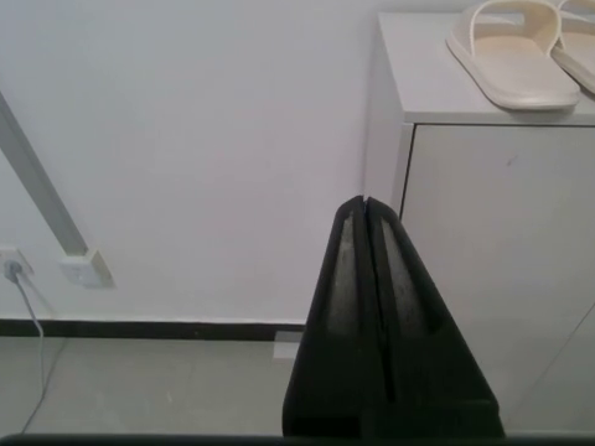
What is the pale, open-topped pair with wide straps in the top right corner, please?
It looks like a pair of slippers or slide sandals.

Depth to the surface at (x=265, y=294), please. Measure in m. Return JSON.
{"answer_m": 0.760}

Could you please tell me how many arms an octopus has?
Eight arms

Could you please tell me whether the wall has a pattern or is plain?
The wall is plain, with no printed pattern on it.

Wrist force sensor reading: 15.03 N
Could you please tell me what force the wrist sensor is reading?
The wrist force sensor is reading 15.03 N.

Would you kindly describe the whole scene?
The view shows a pale indoor space with a white wall, a dark baseboard and a light, shiny floor. A white cabinet stands on the right with cream footwear on top, and a plug with a cable is at an outlet on the left. The dark gripper points into the scene from the bottom.

